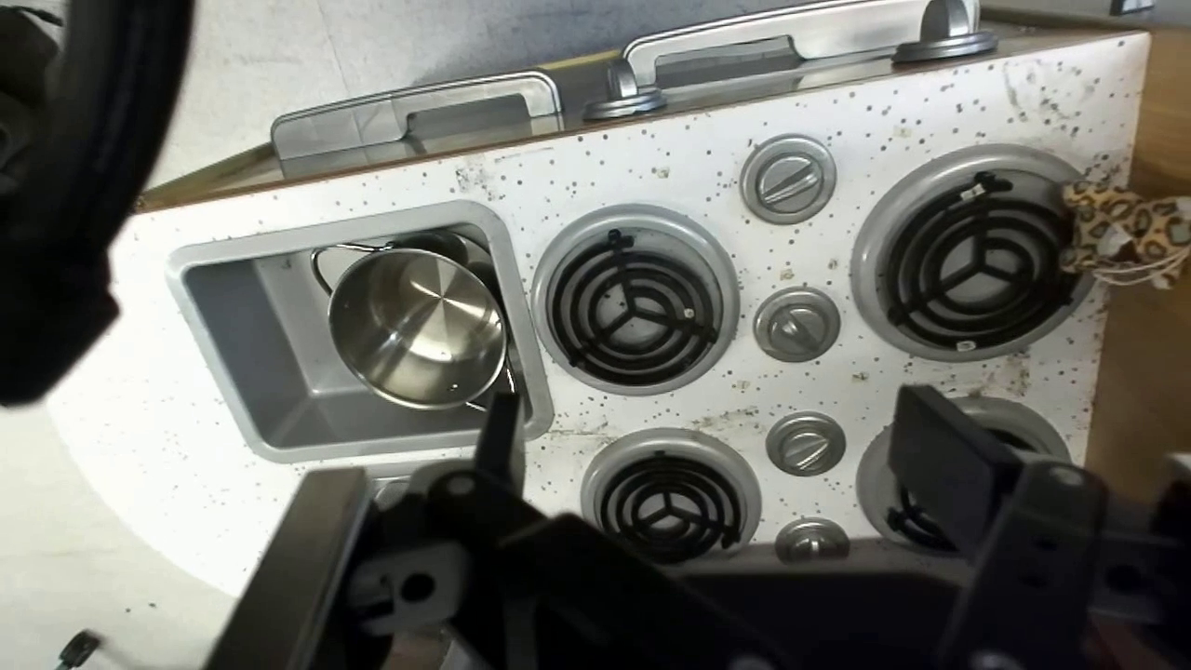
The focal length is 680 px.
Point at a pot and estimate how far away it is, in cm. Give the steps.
Location: (420, 330)
Edges: (329, 328), (505, 328)
Size in pixels = 505 - 329 = 176 px
Actual size ≈ 12.9 cm
Depth = focal length * actual size / size in pixels = 680 * 12.9 / 176 = 49.8 cm
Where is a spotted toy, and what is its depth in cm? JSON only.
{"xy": [1127, 224], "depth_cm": 32.7}
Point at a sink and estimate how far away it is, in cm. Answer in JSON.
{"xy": [251, 339], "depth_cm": 52.4}
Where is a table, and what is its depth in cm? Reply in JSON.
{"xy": [577, 178], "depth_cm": 39.7}
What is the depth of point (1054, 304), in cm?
39.0
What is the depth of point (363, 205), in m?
0.42
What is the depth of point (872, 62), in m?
0.41
